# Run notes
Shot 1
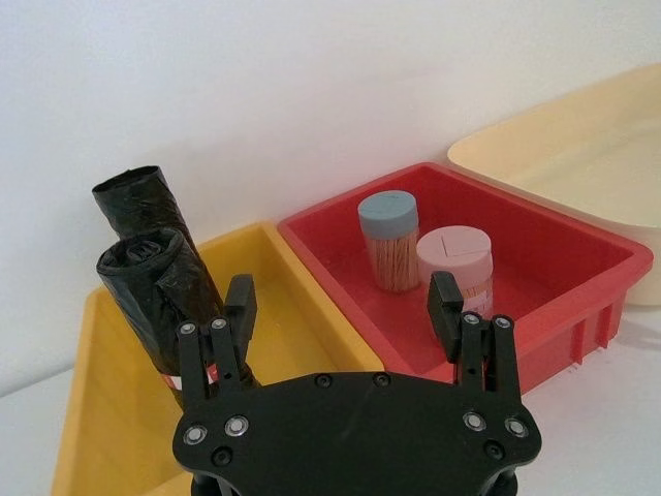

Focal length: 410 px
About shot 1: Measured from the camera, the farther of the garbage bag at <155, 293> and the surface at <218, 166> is the surface at <218, 166>.
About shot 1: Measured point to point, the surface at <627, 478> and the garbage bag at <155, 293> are 10.5 in apart.
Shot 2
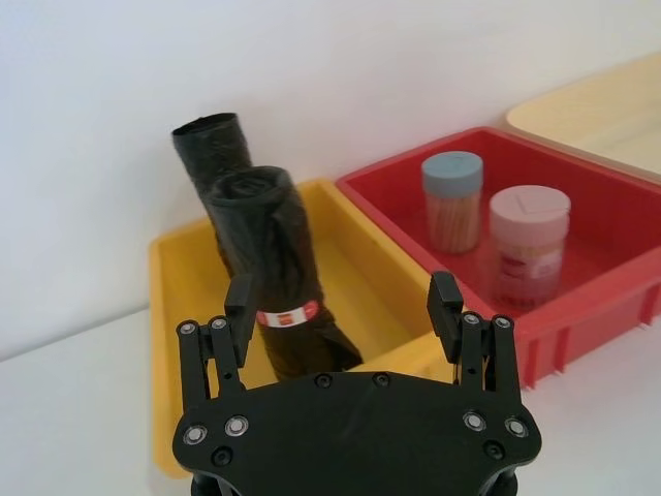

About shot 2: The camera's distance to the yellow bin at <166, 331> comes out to 10.8 in.
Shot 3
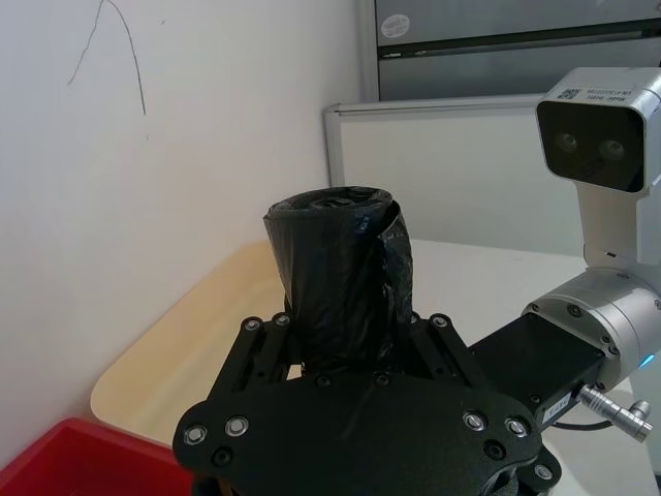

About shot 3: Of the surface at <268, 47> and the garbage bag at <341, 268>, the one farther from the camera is the surface at <268, 47>.
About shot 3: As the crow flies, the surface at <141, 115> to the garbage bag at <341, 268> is 15.3 in.
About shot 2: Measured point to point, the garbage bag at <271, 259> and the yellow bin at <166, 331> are 4.9 in apart.
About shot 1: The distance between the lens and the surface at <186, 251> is 7.6 in.
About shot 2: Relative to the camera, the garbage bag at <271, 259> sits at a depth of 7.6 in.
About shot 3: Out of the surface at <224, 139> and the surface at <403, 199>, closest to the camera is the surface at <224, 139>.
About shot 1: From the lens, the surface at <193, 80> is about 12.9 in away.
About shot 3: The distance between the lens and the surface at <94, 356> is 16.5 in.
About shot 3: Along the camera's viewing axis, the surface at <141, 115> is 16.9 in out.
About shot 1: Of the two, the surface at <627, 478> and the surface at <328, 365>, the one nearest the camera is the surface at <627, 478>.
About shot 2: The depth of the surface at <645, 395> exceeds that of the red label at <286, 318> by 1.3 in.
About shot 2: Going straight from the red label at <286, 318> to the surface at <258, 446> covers 4.5 in.
